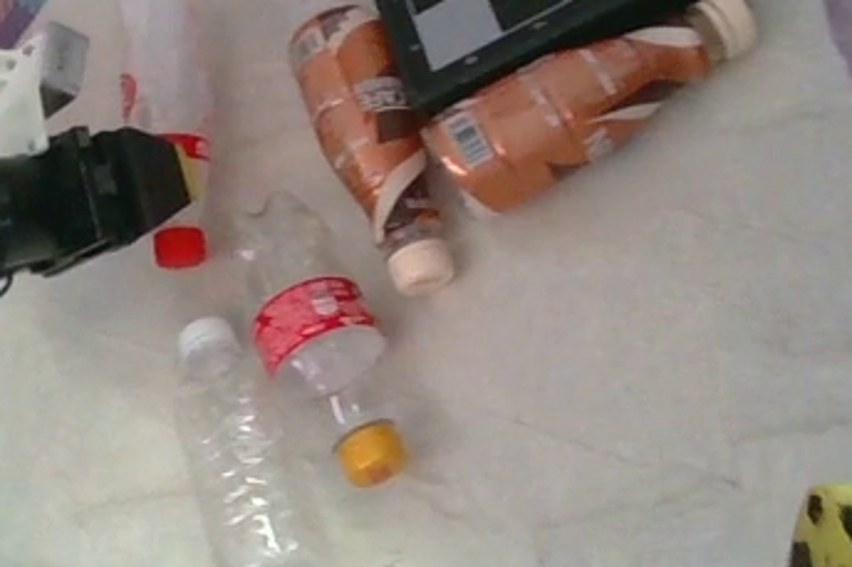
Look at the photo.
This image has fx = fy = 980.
Is the orange-brown-labelled bottle at (563, 112) over 10 centimeters wide? Answer yes or no.
No.
Toward which side of the image, left or right, must the orange-brown-labelled bottle at (563, 112) move to be horizontally centred?
left
If the orange-brown-labelled bottle at (563, 112) marks the destination, how far should the whitish plastic bottle at (167, 92) travel left/right, up/down and forward/back as the camera sees it? [centimetres] Use signs: + is right and up and forward.
(21.0, -2.2, -15.7)
